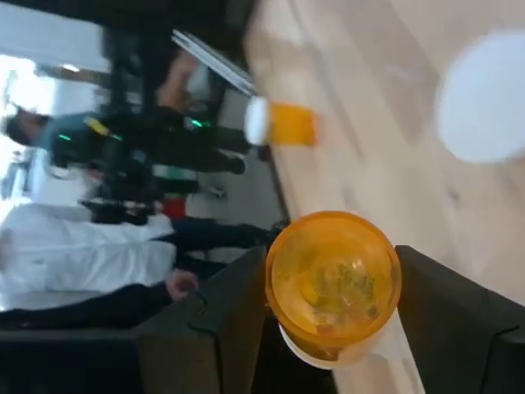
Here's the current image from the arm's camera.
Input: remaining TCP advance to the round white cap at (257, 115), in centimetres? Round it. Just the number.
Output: 25
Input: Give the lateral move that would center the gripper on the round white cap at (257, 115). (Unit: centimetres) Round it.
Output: 5 left
